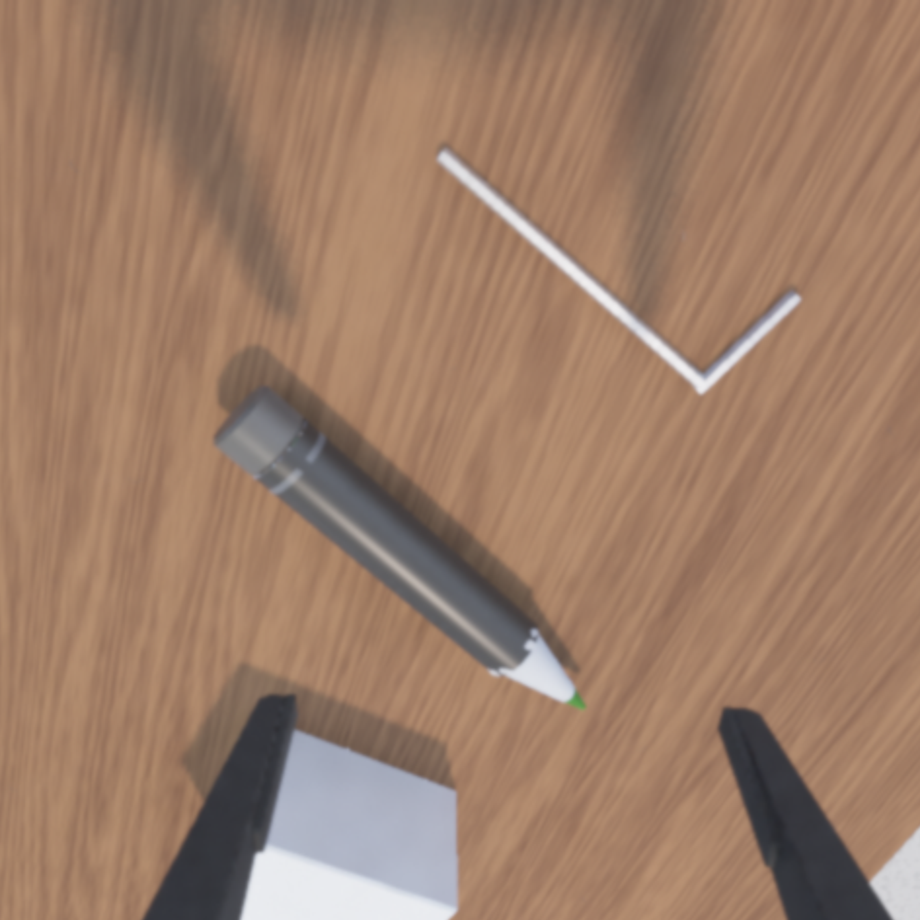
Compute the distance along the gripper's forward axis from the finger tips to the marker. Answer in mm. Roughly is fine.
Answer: 55
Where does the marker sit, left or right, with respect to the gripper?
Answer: left
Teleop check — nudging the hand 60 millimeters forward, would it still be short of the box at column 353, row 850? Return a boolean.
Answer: false
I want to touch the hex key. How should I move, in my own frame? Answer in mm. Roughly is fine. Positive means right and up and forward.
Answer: (21, 46, 72)
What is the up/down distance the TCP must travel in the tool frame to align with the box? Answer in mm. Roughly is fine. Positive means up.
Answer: -93
